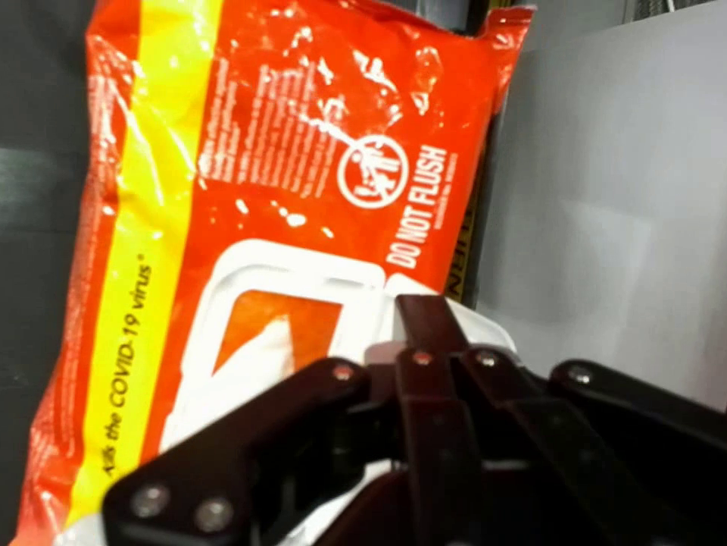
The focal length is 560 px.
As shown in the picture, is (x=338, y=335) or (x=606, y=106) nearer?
(x=338, y=335)

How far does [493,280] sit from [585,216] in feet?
0.286

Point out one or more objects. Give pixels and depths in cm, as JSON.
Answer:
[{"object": "white wipe", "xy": [262, 348], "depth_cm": 18.1}]

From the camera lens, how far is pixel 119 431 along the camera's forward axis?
0.176m

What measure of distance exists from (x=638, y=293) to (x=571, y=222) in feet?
0.193

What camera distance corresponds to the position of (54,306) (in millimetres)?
213

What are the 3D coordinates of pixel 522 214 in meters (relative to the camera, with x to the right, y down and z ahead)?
(0.102, -0.038, 0.367)

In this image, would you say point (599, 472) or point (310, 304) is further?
point (310, 304)

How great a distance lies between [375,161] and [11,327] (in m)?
0.156

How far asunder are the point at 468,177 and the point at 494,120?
37 millimetres

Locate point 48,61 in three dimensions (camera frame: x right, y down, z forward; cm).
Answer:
(-11.3, -7.6, 19.2)

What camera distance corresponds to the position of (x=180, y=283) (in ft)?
0.561

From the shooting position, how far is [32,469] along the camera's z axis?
0.193 meters

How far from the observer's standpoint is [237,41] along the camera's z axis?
16.1 cm

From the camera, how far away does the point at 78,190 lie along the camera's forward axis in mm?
206

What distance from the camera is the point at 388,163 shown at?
184 mm

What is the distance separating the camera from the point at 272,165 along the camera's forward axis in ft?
0.572

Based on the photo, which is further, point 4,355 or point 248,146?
point 4,355
